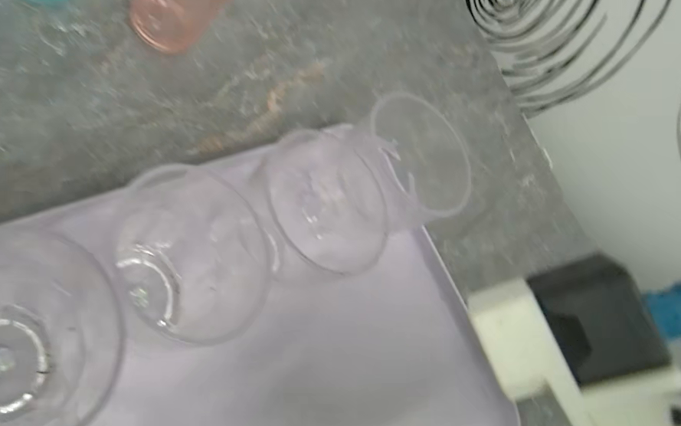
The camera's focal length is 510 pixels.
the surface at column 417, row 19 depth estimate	24 in.
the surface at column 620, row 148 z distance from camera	26 in.
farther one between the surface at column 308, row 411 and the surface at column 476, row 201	The surface at column 476, row 201.
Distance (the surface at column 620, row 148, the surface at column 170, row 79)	20 in.
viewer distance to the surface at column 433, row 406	17 in.
